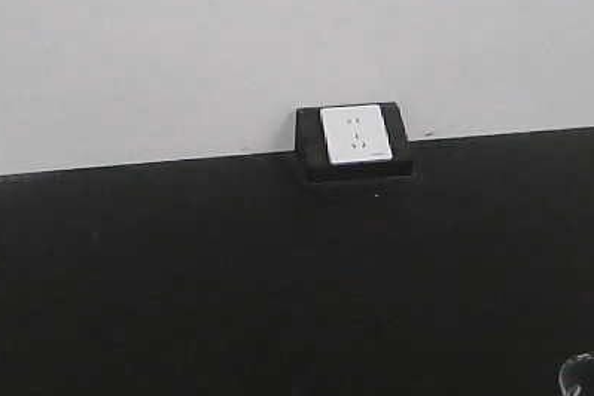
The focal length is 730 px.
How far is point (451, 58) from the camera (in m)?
1.032
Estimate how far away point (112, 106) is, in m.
0.982
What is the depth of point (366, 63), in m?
1.016
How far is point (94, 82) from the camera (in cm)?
96.1
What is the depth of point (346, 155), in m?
0.972
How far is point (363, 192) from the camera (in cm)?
97.2
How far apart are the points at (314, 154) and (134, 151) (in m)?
0.250
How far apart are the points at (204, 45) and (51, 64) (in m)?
0.199
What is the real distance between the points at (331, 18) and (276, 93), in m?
0.128
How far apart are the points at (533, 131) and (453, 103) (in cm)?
14.9
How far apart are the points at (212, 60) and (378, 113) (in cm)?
24.2
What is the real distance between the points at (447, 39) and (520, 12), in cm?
11.2
